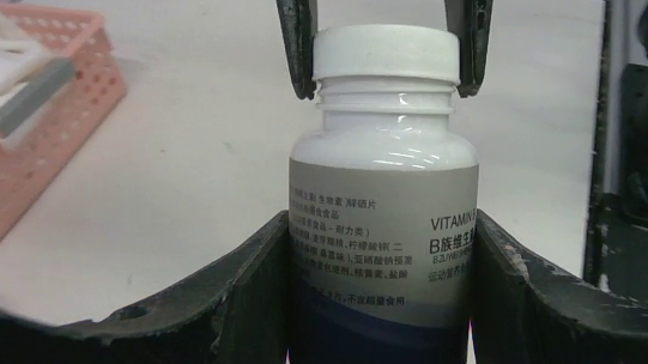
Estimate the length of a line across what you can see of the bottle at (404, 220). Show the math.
Actual size ~ 4.5 cm
Opposite edges: (289, 218), (474, 222)
Apparent size = sqrt((474 - 289)**2 + (222 - 218)**2) = 185 px
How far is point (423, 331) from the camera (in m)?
0.106
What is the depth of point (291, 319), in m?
0.120
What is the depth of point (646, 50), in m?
0.349
